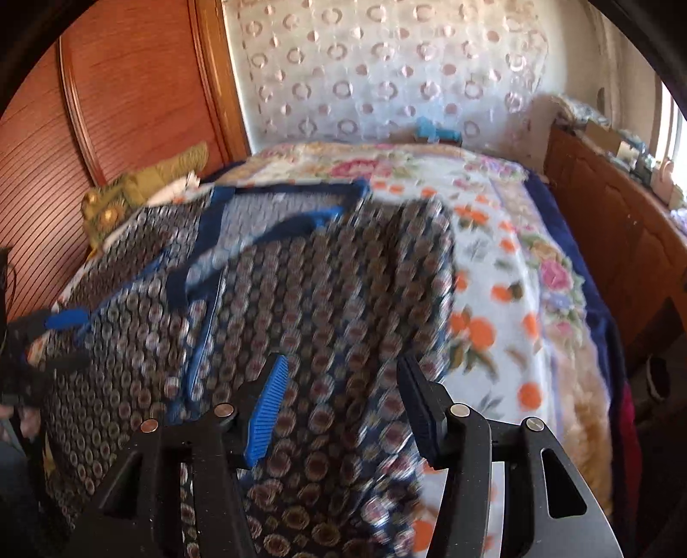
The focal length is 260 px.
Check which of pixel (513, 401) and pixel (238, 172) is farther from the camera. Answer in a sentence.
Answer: Comparing pixel (238, 172) and pixel (513, 401), the more distant object is pixel (238, 172).
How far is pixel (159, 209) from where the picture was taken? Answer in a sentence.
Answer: In camera coordinates, pixel (159, 209) has a depth of 33.4 cm.
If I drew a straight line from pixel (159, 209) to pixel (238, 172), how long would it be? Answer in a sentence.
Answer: A straight line from pixel (159, 209) to pixel (238, 172) would be 80.5 cm long.
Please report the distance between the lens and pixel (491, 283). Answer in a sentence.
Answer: The distance between the lens and pixel (491, 283) is 20.4 cm.
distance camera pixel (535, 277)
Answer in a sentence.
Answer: From the viewpoint of this photo, pixel (535, 277) is 51.6 cm away.
